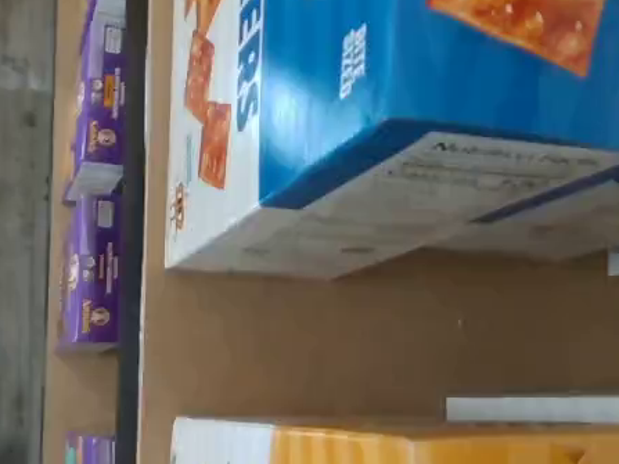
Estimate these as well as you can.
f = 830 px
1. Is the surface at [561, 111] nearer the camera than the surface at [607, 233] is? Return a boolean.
True
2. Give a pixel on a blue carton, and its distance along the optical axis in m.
[436, 60], 0.15 meters
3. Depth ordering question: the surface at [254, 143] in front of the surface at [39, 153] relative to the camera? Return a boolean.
True
